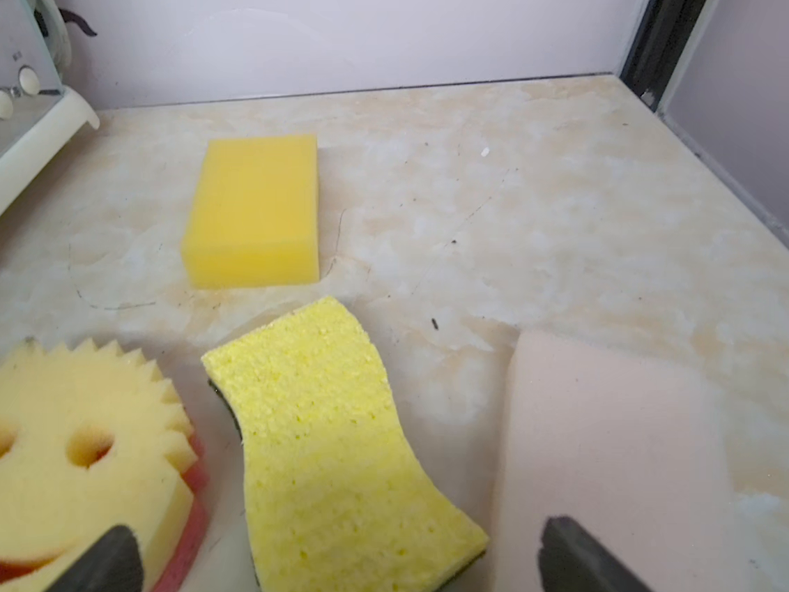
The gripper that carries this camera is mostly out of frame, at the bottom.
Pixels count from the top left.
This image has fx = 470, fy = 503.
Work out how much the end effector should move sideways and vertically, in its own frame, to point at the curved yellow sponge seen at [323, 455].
0.008 m left and 0.040 m down

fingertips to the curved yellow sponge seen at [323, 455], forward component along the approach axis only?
0.064 m

